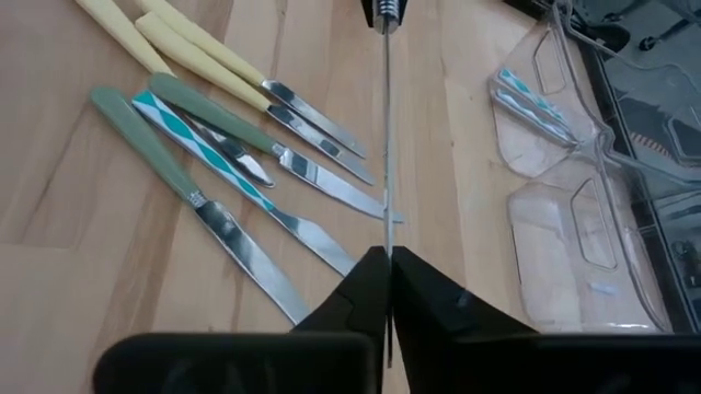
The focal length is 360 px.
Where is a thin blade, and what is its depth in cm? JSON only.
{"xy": [271, 85], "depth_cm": 29.5}
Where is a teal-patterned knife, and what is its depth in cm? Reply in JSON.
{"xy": [151, 107], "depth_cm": 23.8}
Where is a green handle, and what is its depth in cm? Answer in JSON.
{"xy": [169, 88], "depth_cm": 25.0}
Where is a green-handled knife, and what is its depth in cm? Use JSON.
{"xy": [242, 247], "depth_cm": 23.8}
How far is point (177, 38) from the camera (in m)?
0.267
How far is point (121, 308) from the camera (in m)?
0.199
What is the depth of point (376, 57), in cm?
37.1
